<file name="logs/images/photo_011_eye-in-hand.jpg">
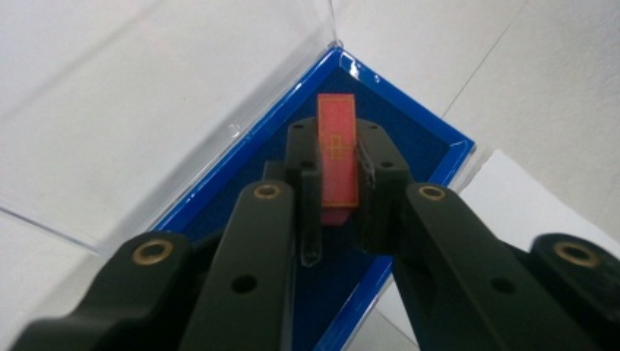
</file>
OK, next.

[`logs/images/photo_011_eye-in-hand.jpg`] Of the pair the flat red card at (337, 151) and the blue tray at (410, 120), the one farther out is the blue tray.
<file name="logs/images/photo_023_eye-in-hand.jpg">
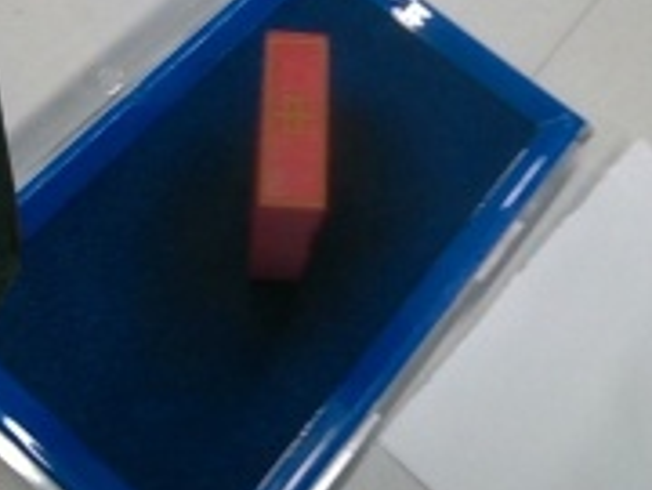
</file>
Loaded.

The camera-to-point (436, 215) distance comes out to 6.8 inches.
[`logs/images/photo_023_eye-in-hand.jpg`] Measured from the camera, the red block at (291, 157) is 5.1 inches away.
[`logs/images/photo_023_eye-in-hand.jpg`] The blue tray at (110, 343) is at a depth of 6.1 inches.
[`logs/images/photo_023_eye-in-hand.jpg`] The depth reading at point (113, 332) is 6.1 inches.
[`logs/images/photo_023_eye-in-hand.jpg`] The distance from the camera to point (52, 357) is 6.0 inches.
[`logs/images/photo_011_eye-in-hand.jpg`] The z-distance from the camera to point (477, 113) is 6.8 inches.
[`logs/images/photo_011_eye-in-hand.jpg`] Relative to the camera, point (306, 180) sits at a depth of 3.3 inches.
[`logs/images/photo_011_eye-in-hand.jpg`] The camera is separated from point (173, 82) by 6.3 inches.
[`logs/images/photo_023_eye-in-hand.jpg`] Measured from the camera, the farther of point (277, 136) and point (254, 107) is point (254, 107).
